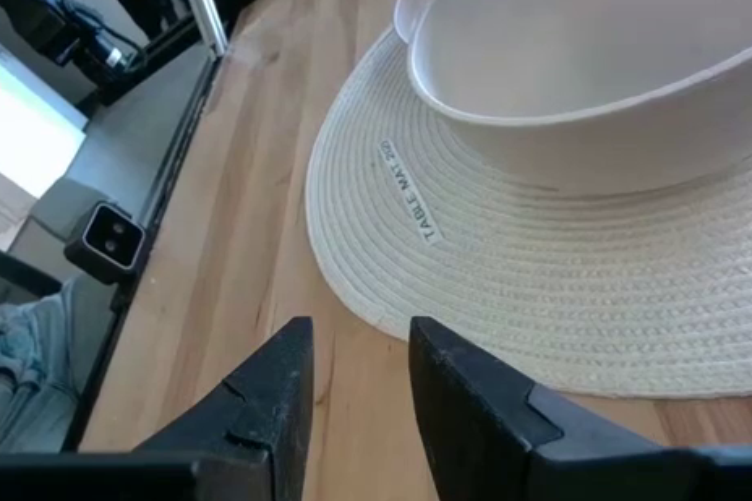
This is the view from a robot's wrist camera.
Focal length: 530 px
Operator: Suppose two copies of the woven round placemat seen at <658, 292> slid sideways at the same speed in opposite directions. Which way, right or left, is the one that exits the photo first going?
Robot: right
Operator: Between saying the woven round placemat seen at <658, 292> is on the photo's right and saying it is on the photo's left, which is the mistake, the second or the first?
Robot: the second
